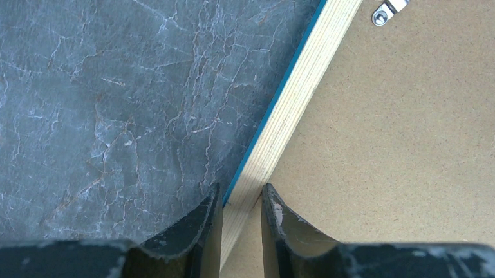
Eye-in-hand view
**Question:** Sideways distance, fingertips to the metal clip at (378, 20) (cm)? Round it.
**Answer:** 7 cm to the right

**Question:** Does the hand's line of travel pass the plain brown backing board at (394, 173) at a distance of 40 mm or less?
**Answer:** no

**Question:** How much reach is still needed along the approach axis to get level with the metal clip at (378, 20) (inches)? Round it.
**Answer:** around 2 in

